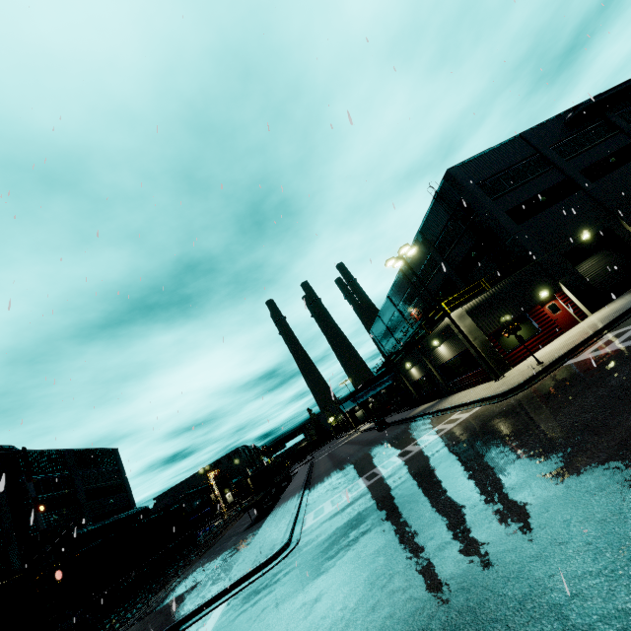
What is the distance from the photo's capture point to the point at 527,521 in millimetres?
5219

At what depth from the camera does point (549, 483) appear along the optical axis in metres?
5.87

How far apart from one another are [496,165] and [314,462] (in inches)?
2162

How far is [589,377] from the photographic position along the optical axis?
10.3 metres

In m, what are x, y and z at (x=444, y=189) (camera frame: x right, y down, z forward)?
(11.20, -10.94, 27.45)

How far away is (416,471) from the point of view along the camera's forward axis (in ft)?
39.3

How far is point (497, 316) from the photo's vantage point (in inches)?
834

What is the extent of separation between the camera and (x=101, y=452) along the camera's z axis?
3712 centimetres

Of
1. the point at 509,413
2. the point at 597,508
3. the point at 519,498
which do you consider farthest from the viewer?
the point at 509,413

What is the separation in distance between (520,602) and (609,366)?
9470 mm

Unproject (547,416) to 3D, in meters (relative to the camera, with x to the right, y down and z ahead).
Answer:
(6.75, 2.94, 9.17)

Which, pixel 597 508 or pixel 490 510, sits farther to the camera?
pixel 490 510

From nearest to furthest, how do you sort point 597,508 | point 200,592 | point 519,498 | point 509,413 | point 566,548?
point 566,548, point 597,508, point 519,498, point 509,413, point 200,592

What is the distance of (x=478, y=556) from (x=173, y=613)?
12.6 m

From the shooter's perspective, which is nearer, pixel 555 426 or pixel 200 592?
pixel 555 426

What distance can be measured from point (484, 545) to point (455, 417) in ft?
44.0

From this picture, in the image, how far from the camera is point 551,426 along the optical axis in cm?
832

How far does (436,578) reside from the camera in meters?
5.25

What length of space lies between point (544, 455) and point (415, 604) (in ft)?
14.3

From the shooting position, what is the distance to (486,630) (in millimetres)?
3756

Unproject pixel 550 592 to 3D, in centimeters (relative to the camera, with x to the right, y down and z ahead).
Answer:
(278, 326, 372)

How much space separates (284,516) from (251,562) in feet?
21.6
